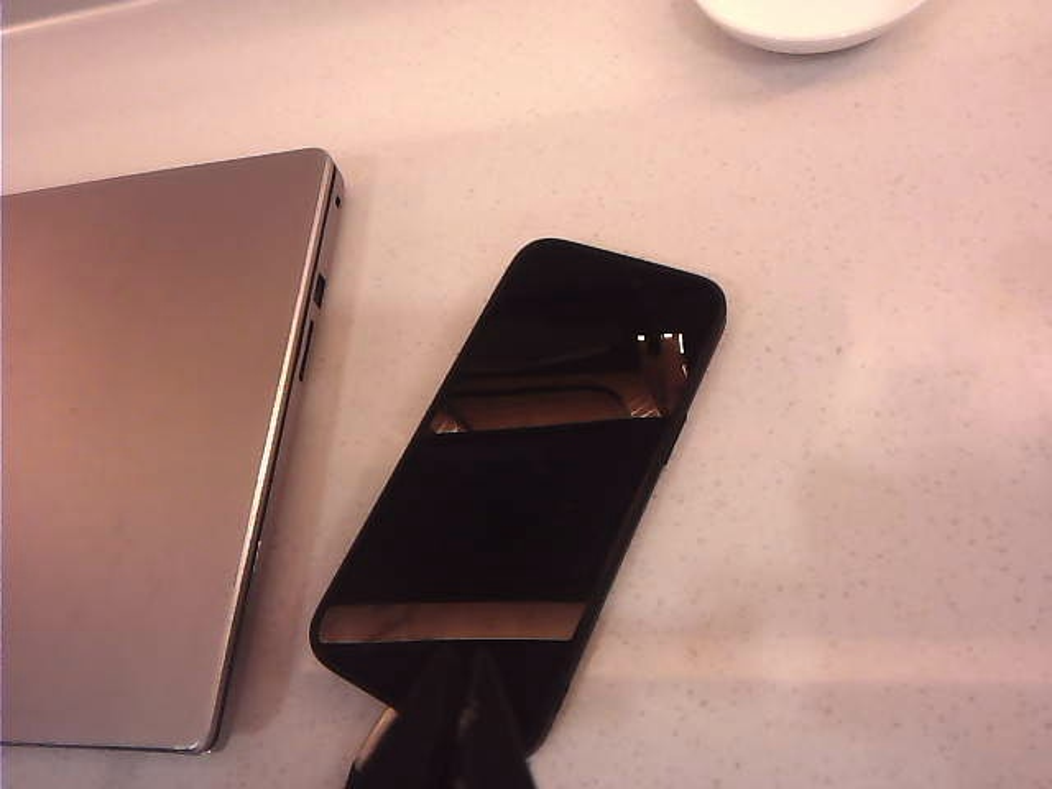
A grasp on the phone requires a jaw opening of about 80 millimeters.
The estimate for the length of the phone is 144 millimeters.
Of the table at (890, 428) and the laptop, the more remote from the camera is the laptop.
